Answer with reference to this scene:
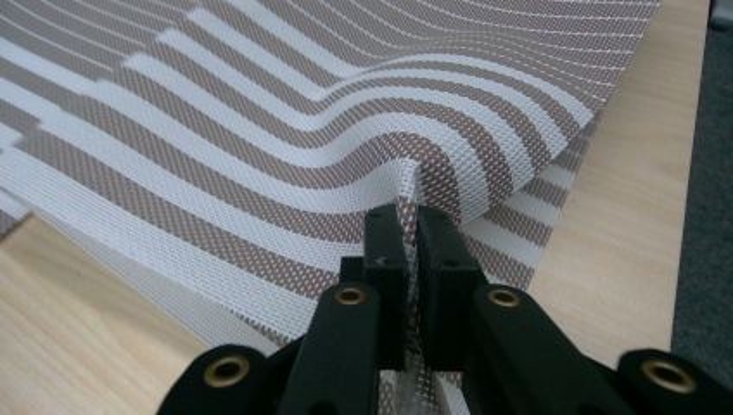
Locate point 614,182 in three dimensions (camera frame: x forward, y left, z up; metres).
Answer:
(0.176, -0.117, 0.012)

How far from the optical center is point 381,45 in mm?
225

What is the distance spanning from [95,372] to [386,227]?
127mm

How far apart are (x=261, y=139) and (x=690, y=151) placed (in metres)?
0.21

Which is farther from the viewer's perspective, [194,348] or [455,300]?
[194,348]

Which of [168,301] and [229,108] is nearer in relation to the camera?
[168,301]

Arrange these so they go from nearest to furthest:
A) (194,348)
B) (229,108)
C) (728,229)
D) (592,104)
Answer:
1. (194,348)
2. (592,104)
3. (229,108)
4. (728,229)

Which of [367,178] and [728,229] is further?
[728,229]

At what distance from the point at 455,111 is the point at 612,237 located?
0.292 ft

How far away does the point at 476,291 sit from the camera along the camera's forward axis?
0.07 meters

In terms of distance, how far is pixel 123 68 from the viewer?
0.20 meters

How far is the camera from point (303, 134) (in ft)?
0.63

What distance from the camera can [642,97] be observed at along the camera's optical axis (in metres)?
0.20

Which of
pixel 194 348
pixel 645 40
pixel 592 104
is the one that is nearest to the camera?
pixel 194 348

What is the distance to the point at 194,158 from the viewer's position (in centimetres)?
17.9

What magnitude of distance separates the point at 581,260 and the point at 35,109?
28.6 centimetres

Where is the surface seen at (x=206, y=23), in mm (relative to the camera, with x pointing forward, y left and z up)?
(217, 93, 107)

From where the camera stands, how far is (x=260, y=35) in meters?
0.22

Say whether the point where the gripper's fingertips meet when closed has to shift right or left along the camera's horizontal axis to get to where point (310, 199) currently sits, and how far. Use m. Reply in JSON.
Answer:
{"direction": "left", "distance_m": 0.034}

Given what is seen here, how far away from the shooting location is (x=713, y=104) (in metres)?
1.03

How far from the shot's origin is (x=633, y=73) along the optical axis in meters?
0.21

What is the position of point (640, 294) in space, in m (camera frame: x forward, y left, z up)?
(0.149, -0.110, -0.035)

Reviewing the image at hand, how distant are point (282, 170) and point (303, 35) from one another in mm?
98

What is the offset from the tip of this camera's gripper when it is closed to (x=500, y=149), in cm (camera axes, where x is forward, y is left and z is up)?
(2.6, -4.1, 2.8)

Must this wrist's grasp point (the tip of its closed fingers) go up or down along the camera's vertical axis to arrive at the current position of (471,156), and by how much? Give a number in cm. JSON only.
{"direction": "up", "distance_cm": 2.4}

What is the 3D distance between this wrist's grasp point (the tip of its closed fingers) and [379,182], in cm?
3.1

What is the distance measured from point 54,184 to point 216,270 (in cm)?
9.3
